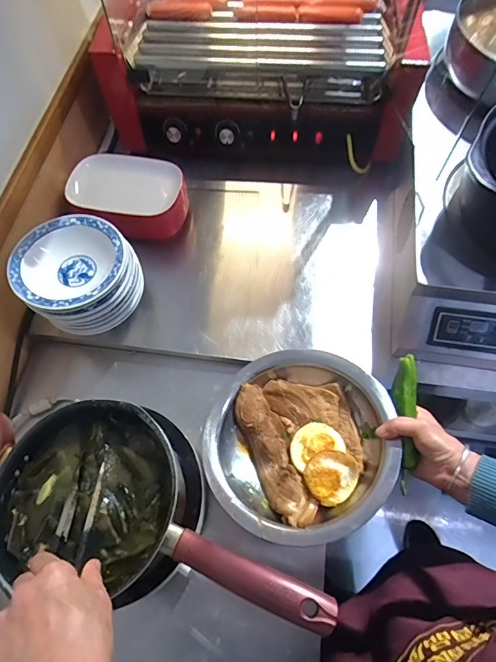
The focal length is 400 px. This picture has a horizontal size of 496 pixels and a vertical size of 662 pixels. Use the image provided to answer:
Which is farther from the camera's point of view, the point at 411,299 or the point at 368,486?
the point at 411,299

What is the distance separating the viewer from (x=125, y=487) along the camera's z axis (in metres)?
0.49

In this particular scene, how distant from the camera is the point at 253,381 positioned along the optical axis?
64.0 centimetres

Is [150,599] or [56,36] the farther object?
[56,36]

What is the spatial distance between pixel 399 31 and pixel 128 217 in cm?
53.0

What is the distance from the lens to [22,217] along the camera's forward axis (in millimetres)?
742

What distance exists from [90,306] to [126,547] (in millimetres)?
322

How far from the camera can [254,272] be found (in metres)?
0.73

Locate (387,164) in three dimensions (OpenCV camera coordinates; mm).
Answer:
(268, -320, 776)

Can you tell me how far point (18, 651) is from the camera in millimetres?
290

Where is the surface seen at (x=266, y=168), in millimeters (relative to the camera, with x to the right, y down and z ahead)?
(40, -345, 856)

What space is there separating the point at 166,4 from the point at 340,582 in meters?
1.46

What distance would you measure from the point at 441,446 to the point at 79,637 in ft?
1.37

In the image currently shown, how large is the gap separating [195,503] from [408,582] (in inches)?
14.26

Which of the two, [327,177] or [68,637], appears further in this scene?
[327,177]

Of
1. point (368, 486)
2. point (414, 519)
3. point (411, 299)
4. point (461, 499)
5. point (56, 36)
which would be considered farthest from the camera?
point (414, 519)

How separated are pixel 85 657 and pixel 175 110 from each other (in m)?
0.81

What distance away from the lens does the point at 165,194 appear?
73.1 cm

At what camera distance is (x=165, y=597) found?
0.54 m

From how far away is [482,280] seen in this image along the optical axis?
1.868ft

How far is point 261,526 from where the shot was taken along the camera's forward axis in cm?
51.0

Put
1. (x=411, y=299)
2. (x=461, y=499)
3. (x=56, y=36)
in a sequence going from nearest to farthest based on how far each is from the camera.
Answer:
(x=461, y=499)
(x=411, y=299)
(x=56, y=36)

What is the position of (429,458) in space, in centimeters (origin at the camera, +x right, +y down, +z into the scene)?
(22.5, 15.8, 49.9)
